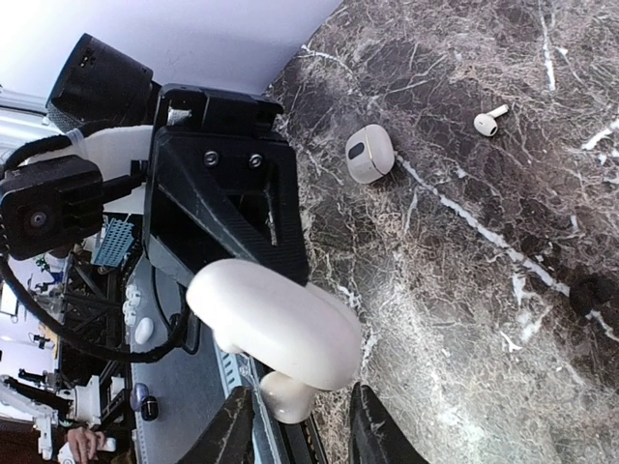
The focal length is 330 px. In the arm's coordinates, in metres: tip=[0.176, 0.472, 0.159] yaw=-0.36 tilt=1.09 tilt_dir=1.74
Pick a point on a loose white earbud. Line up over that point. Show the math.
Loose white earbud: at (490, 120)
Where the gripper would land: (301, 401)
Gap right in the picture ≈ 0.065 m
Gap up in the picture ≈ 0.170 m
Picture right, in the arm's axes = (cos(yaw), sin(yaw)) = (cos(-0.36), sin(-0.36)) = (0.936, -0.352)
Picture up, in the arm's axes = (-sin(yaw), cos(yaw)) = (0.352, 0.936)
Move = gap right × picture right + gap up × picture up = 0.065 × (0.936, -0.352) + 0.170 × (0.352, 0.936) = (0.121, 0.136) m
Target = tip + move = (0.176, 0.472) + (0.121, 0.136) = (0.297, 0.608) m
Length of the move = √(0.121² + 0.136²) = 0.182 m
Lined up to begin with (within 0.02 m)? 0.182 ≥ 0.02, so no
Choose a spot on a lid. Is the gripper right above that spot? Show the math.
Lid: at (280, 323)
Where the gripper would land: (301, 401)
Gap right in the picture ≈ 0.014 m (measured in the arm's xy plane; from this camera angle, the point appears left of the landing spot)
Gap up in the picture ≈ 0.021 m
Picture right, in the arm's axes = (cos(yaw), sin(yaw)) = (cos(-0.36), sin(-0.36)) = (0.936, -0.352)
Picture up, in the arm's axes = (-sin(yaw), cos(yaw)) = (0.352, 0.936)
Move = gap right × picture right + gap up × picture up = 0.014 × (0.936, -0.352) + 0.021 × (0.352, 0.936) = (0.020, 0.015) m
Target = tip + move = (0.176, 0.472) + (0.020, 0.015) = (0.196, 0.487) m
Length of the move = √(0.020² + 0.015²) = 0.025 m
Lined up (within 0.02 m)? 0.025 ≥ 0.02, so no
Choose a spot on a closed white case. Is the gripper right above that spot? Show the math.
Closed white case: at (369, 152)
Where the gripper would land: (301, 401)
Gap right in the picture ≈ -0.038 m (measured in the arm's xy plane; from this camera angle, the point appears right of the landing spot)
Gap up in the picture ≈ 0.183 m
Picture right, in the arm's axes = (cos(yaw), sin(yaw)) = (cos(-0.36), sin(-0.36)) = (0.936, -0.352)
Picture up, in the arm's axes = (-sin(yaw), cos(yaw)) = (0.352, 0.936)
Move = gap right × picture right + gap up × picture up = -0.038 × (0.936, -0.352) + 0.183 × (0.352, 0.936) = (0.029, 0.185) m
Target = tip + move = (0.176, 0.472) + (0.029, 0.185) = (0.205, 0.657) m
Length of the move = √(0.029² + 0.185²) = 0.187 m
Lined up (within 0.02 m)? 0.187 ≥ 0.02, so no
